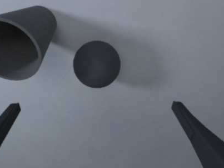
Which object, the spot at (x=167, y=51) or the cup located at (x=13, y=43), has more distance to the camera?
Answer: spot at (x=167, y=51)
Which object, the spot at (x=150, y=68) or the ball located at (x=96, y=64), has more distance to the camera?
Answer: spot at (x=150, y=68)
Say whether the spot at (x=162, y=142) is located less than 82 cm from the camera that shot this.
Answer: Yes
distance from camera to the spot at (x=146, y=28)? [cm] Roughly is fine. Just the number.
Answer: 25
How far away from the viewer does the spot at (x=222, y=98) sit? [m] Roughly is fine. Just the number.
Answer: 0.35
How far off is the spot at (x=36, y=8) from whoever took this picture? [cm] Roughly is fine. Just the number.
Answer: 20
